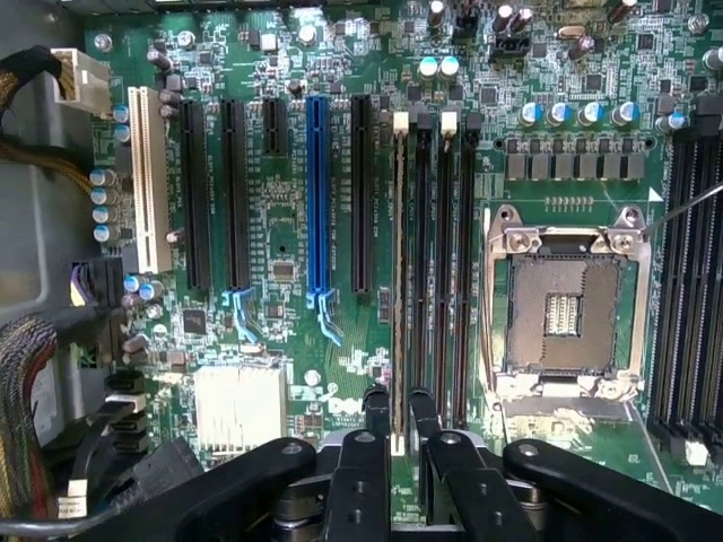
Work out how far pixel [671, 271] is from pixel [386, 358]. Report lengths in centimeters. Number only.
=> 13.7
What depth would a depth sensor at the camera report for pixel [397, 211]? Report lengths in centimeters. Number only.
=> 21.0
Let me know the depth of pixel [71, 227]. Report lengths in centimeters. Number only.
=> 21.4
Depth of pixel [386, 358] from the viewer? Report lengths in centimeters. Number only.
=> 22.2
